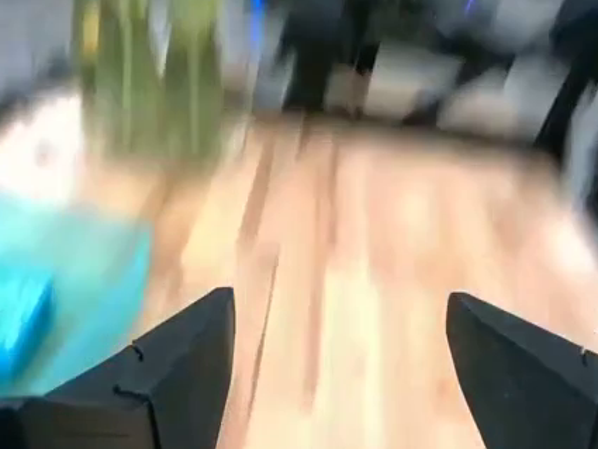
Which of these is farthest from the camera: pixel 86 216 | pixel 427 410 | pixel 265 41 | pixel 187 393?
pixel 265 41

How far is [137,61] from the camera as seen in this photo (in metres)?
0.480

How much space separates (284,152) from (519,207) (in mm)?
299

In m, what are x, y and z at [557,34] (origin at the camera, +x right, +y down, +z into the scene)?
(0.324, -0.238, 0.564)

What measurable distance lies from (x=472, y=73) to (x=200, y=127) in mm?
365

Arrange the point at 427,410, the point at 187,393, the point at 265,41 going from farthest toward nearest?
the point at 265,41 → the point at 427,410 → the point at 187,393

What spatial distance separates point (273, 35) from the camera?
23.92 inches

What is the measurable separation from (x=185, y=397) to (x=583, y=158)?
0.662m

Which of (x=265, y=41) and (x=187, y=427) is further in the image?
(x=265, y=41)

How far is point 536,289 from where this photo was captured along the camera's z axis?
1.463 ft

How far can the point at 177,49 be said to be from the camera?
0.490 metres

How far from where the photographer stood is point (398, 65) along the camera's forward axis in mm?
617

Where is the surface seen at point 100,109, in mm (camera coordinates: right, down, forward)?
(-218, -127, 503)

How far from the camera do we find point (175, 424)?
0.069 meters

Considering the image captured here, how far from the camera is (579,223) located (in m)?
0.544

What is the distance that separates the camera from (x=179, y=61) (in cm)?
49.6

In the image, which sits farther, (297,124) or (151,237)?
(297,124)

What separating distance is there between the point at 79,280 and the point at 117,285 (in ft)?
0.103

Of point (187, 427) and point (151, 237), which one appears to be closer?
point (187, 427)

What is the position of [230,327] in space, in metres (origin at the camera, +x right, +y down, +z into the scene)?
(-0.015, 0.022, 0.097)

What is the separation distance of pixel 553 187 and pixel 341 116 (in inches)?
12.05

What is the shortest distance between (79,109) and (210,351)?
0.604m

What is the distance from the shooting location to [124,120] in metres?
0.504
